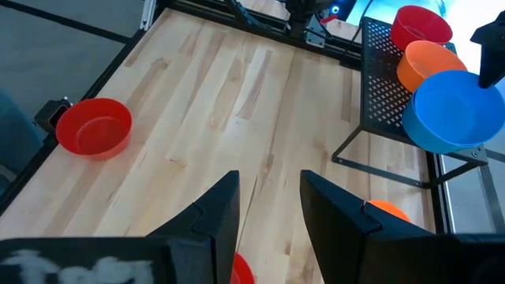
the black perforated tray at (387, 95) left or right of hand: right
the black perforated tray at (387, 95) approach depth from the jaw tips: 36.3cm
